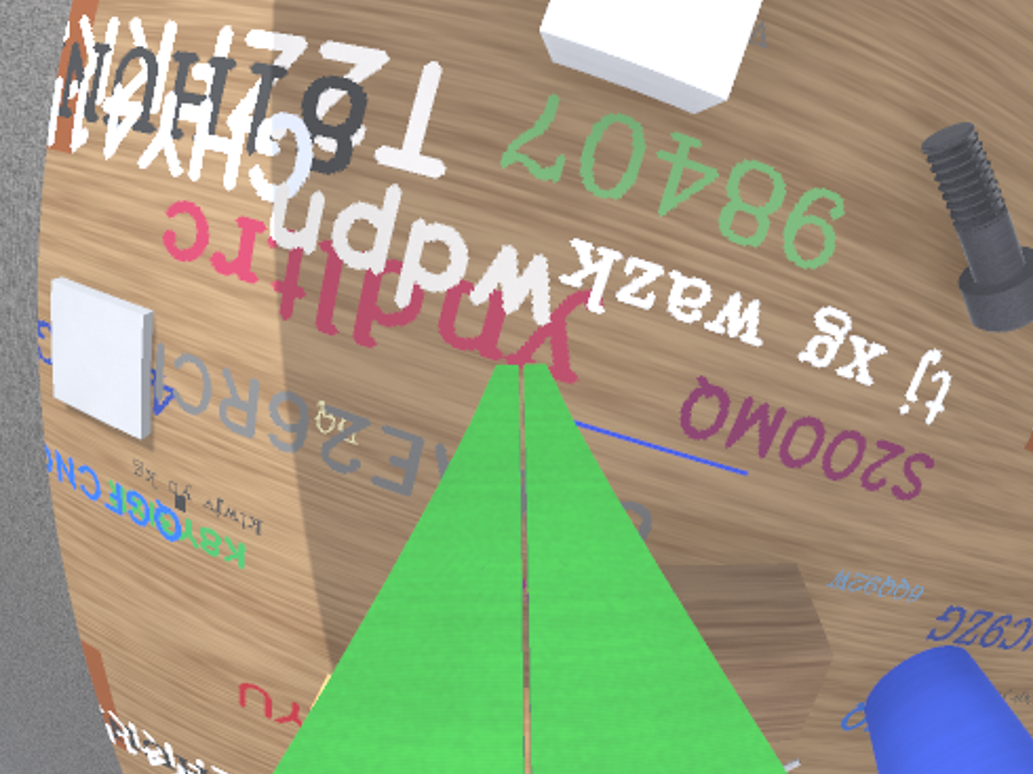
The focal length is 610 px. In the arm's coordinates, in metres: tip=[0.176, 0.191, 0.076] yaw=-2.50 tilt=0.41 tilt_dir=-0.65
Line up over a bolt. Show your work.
Bolt: at (985, 235)
Going straight down, the gripper lands at: (549, 307)
Offset right in the picture ≈ 0.108 m
Offset up in the picture ≈ 0.026 m
Picture right, in the arm's axes = (cos(yaw), sin(yaw)) = (cos(-2.50), sin(-2.50)) = (-0.801, -0.598)
Picture up, in the arm's axes = (-sin(yaw), cos(yaw)) = (0.598, -0.801)
Move = offset right * picture right + offset up * picture up = 0.108 * (-0.801, -0.598) + 0.026 * (0.598, -0.801) = (-0.071, -0.085) m
Goal = tip + move = (0.176, 0.191) + (-0.071, -0.085) = (0.105, 0.106) m
Length of the move = sqrt((-0.071)^2 + (-0.085)^2) = 0.111 m
Lined up before moving (within 0.02 m)? 0.111 >= 0.02, so no
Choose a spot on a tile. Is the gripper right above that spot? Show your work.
Tile: at (102, 355)
Going straight down, the gripper lands at: (549, 307)
Offset right in the picture ≈ -0.146 m
Offset up in the picture ≈ -0.013 m
Picture right, in the arm's axes = (cos(yaw), sin(yaw)) = (cos(-2.50), sin(-2.50)) = (-0.801, -0.598)
Picture up, in the arm's axes = (-sin(yaw), cos(yaw)) = (0.598, -0.801)
Move = offset right * picture right + offset up * picture up = -0.146 * (-0.801, -0.598) + (-0.013) * (0.598, -0.801) = (0.109, 0.098) m
Goal = tip + move = (0.176, 0.191) + (0.109, 0.098) = (0.285, 0.289) m
Length of the move = sqrt(0.109^2 + 0.098^2) = 0.147 m
Lined up (within 0.02 m)? 0.147 >= 0.02, so no
